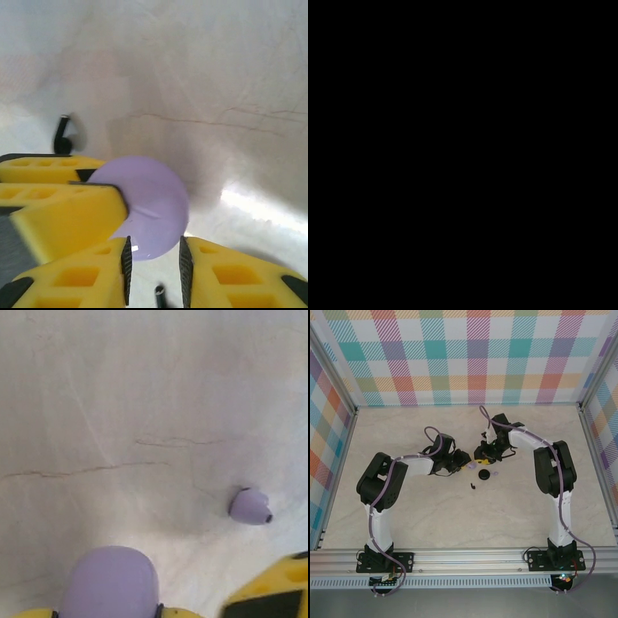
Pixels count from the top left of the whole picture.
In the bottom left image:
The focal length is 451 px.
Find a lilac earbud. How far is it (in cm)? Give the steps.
Position in the image: (248, 505)
Edges: (250, 488), (250, 524)
Size in pixels = 524 - 488 = 36 px
Actual size ≈ 1.6 cm
Distance = focal length · actual size / size in pixels = 451 · 1.6 / 36 = 20.0 cm
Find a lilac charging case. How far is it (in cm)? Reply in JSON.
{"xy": [109, 585], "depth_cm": 8.7}
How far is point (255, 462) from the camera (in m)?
0.202
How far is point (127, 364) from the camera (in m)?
0.125
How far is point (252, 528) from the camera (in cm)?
21.3
